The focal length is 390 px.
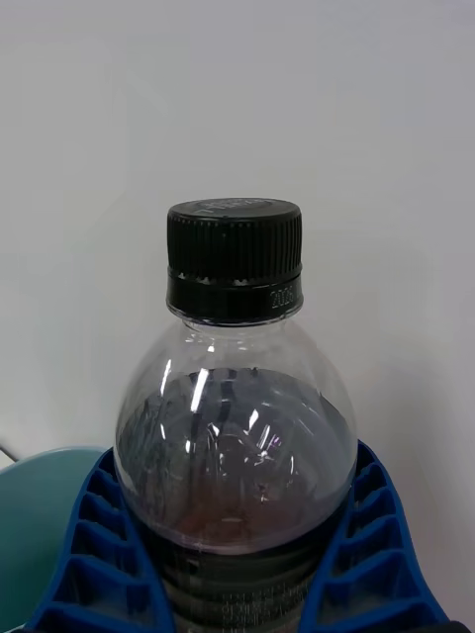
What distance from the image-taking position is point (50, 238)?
1.032 ft

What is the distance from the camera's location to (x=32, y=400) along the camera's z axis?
479 millimetres

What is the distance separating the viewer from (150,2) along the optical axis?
0.675 feet

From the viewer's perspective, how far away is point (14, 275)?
1.234 ft

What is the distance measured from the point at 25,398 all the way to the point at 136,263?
31.6cm

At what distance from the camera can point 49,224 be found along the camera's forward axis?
1.007 ft

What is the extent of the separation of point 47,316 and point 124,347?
0.333ft

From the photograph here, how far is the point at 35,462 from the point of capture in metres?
0.348

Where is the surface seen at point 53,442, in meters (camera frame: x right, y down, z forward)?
(-0.227, 0.156, 0.488)

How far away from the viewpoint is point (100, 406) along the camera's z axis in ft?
1.257

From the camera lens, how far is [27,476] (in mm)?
346

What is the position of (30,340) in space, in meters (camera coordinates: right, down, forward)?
(-0.219, 0.023, 0.417)

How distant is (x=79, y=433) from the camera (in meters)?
0.438

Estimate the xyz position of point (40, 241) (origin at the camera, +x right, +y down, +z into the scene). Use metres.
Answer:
(-0.163, -0.065, 0.325)
